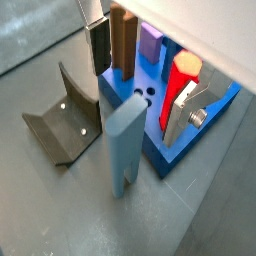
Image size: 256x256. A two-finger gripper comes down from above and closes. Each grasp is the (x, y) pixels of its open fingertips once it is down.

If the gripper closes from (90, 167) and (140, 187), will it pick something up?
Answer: No

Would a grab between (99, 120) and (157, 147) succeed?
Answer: Yes

